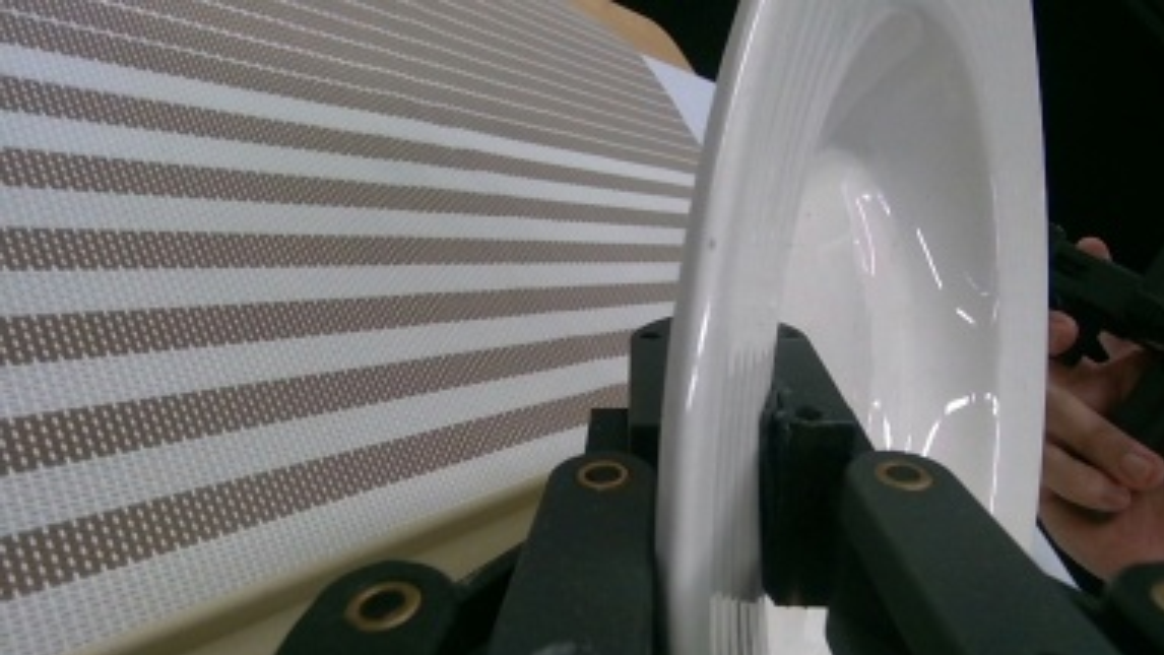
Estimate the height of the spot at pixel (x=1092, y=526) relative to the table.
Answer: 76 mm.
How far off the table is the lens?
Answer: 151 mm.
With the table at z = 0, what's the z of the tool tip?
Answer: 90 mm.
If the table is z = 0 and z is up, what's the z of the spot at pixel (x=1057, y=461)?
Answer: 85 mm.
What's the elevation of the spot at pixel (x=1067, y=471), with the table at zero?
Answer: 86 mm.
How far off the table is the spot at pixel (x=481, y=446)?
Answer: 0 mm.
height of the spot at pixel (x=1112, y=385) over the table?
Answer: 118 mm.
